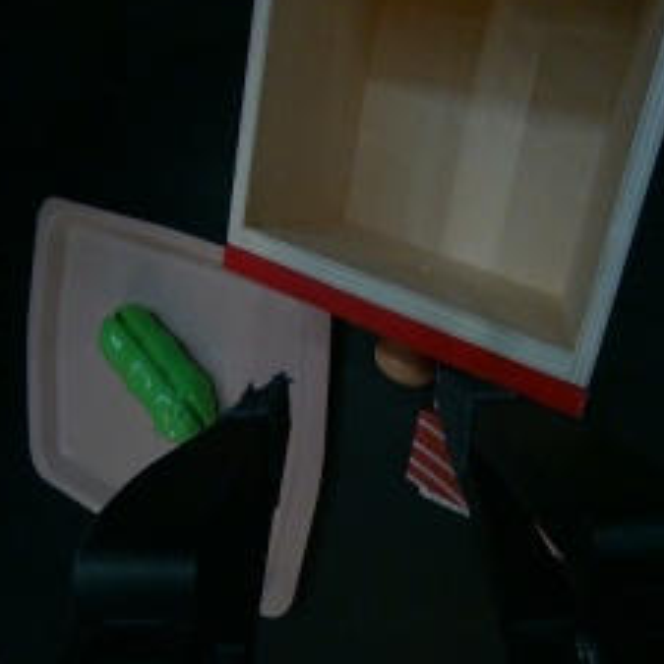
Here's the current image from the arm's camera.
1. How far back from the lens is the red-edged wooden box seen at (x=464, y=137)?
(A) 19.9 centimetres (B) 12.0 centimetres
A
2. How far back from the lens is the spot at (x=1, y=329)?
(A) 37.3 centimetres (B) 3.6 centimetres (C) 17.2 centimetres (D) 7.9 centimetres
A
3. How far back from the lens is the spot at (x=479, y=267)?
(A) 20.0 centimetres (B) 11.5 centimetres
A
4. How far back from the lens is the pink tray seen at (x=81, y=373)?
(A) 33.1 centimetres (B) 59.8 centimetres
A
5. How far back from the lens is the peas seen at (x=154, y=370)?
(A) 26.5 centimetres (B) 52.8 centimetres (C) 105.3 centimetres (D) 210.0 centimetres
A
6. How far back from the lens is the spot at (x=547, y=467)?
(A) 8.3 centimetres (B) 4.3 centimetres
A
